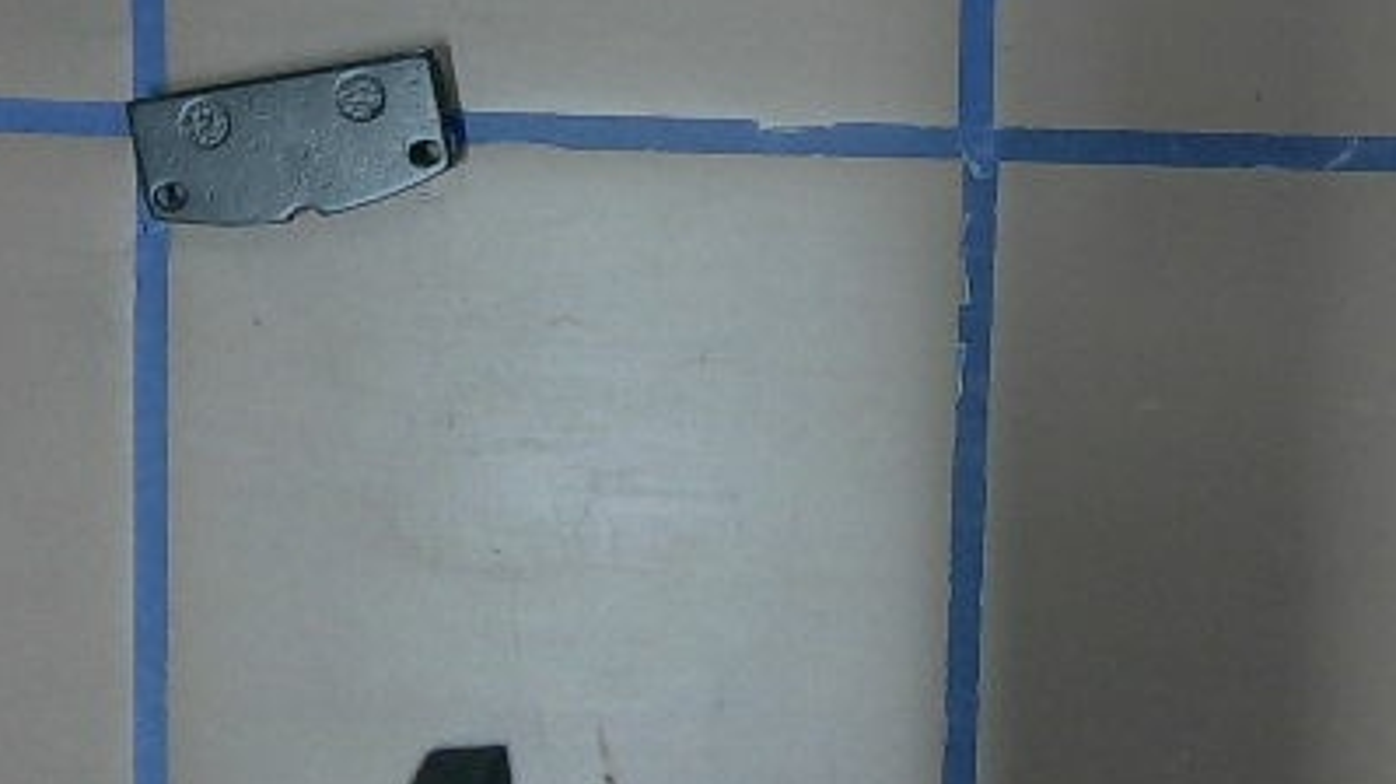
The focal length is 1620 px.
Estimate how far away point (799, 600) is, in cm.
47.6
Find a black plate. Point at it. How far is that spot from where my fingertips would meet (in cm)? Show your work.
Where the fingertips would meet: at (999, 774), depth ≈ 16.0 cm
Black plate: at (299, 152), depth ≈ 45.9 cm
Ahead = object depth - fingertip depth = 45.9 - 16.0 = 29.9 cm
Right of the fingertips ≈ -17.5 cm
Down from the fingertips ≈ -6.9 cm
Distance = √(ahead² + right² + down²) = √(29.9² + (-17.5)² + (-6.9)²) = 35.3 cm
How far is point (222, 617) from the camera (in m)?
0.481
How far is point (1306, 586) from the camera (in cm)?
47.1
